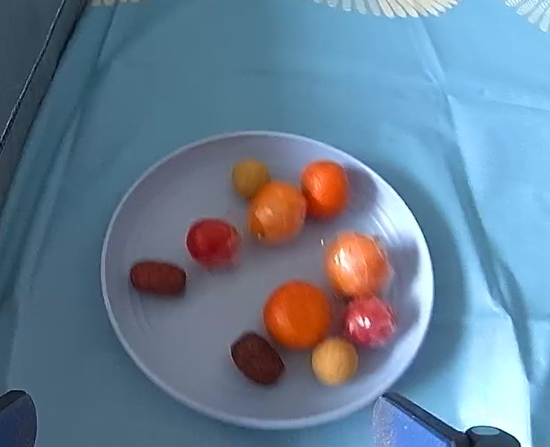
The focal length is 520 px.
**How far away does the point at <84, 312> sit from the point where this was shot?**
11.0 in

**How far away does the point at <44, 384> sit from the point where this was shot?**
9.8 in

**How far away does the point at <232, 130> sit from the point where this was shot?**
15.1 in

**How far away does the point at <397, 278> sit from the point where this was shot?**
12.2 in

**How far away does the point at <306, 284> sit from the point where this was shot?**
11.2 in

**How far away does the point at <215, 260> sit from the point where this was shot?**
11.8 in

